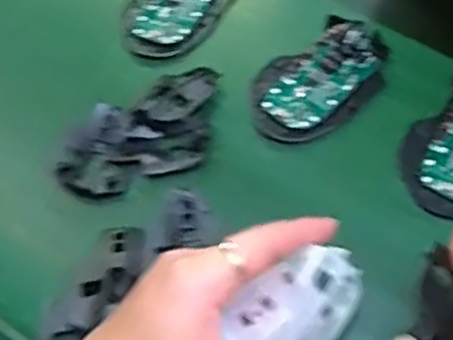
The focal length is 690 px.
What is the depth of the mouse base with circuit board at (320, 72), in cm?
50.2
